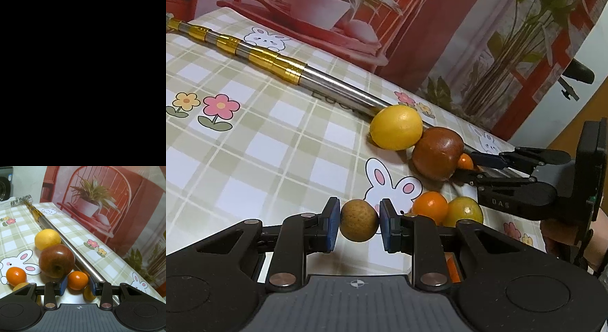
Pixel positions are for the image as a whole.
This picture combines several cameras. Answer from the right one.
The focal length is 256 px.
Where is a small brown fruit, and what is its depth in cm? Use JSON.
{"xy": [358, 220], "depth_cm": 13.4}
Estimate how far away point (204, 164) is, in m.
0.187
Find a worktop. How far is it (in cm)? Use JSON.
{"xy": [192, 151], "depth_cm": 18.9}
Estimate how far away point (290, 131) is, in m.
0.259
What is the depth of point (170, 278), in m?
0.050
